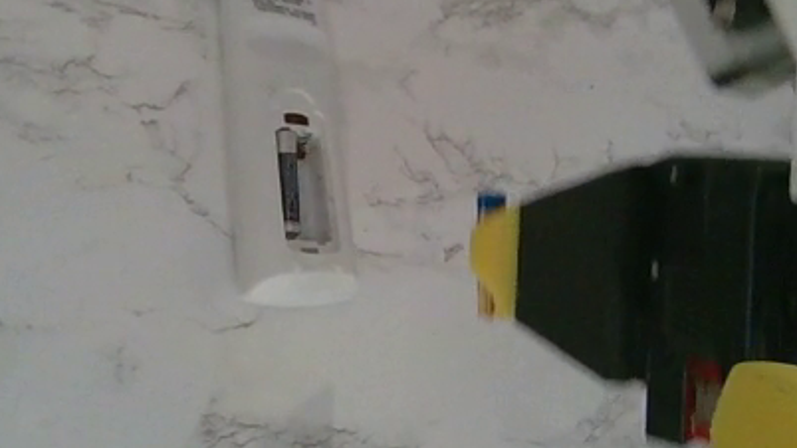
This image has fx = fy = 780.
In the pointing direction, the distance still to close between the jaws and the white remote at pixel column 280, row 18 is 251 mm.
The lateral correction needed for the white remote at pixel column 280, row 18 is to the left.
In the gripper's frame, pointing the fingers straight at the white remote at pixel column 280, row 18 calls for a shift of 22 mm to the left and 41 mm down.
